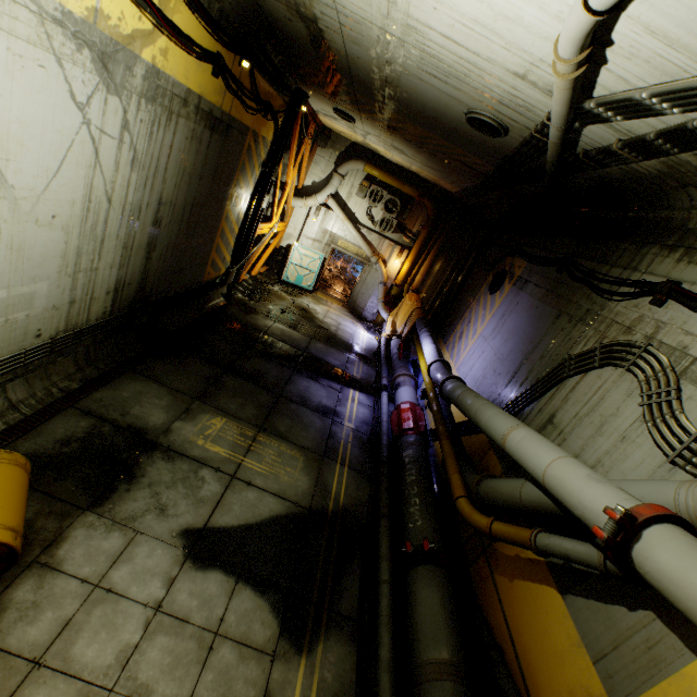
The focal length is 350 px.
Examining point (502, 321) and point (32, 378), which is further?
point (502, 321)

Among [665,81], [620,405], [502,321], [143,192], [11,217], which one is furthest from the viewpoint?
[502,321]

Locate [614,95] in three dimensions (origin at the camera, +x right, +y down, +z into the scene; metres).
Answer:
(2.79, -2.65, 3.65)

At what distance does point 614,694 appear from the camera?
11.3 feet

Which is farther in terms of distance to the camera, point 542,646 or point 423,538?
point 423,538

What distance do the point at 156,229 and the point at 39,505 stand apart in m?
5.19

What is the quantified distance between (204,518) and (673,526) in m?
5.51

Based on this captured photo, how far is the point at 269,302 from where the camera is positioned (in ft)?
47.0

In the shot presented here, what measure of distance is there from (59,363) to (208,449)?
119 inches

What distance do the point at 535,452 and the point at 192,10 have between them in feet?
26.6

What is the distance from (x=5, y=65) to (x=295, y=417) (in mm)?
7047

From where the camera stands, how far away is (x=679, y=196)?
5.21m

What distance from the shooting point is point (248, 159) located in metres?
9.75

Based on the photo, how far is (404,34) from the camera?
15.6 feet

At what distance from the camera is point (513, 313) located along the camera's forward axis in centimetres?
897

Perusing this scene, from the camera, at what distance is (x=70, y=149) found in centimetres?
455

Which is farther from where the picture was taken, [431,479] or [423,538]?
[431,479]

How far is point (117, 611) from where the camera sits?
3.94 meters

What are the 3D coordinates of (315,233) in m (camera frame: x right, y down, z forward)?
(-1.64, -5.66, 17.16)

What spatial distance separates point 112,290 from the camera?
669 cm

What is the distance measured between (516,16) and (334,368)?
943cm

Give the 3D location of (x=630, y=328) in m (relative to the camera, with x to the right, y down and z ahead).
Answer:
(4.27, -0.31, 5.29)

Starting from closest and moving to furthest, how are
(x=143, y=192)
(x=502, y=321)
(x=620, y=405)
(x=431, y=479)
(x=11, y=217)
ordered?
(x=11, y=217), (x=620, y=405), (x=143, y=192), (x=431, y=479), (x=502, y=321)
